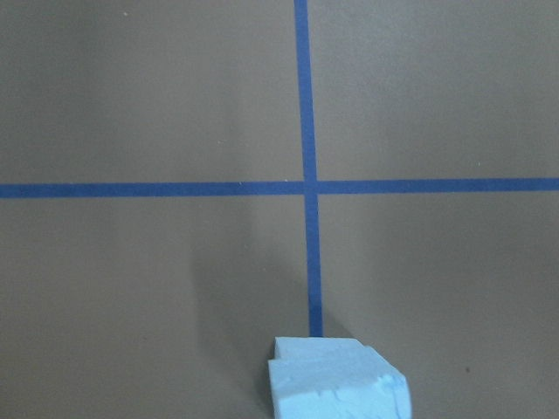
Looking at this photo, what's the depth of pixel x=124, y=14?
A. 153 mm B. 78 mm C. 299 mm D. 584 mm

C. 299 mm

Give me the depth of pixel x=72, y=311.
A. 284 mm B. 549 mm

A. 284 mm

How far back from the lens is pixel x=283, y=154?
A. 73 mm B. 36 mm C. 301 mm D. 149 mm

C. 301 mm

Length of the straight line joining pixel x=127, y=204 and pixel x=230, y=200?
A. 73 mm B. 136 mm

A. 73 mm

what is distance of pixel x=58, y=283 to the camera
A. 181 mm B. 284 mm C. 701 mm D. 446 mm

B. 284 mm

Estimate the distance between the camera and pixel x=67, y=37.
A. 590 mm B. 147 mm C. 295 mm D. 1181 mm

C. 295 mm

So how far away from us is pixel x=127, y=204 in this picture?
A. 30 mm B. 291 mm C. 65 mm D. 137 mm

B. 291 mm

Give an estimate of the distance between pixel x=72, y=311 and pixel x=124, y=14.
A. 365 mm B. 78 mm C. 218 mm D. 130 mm

C. 218 mm

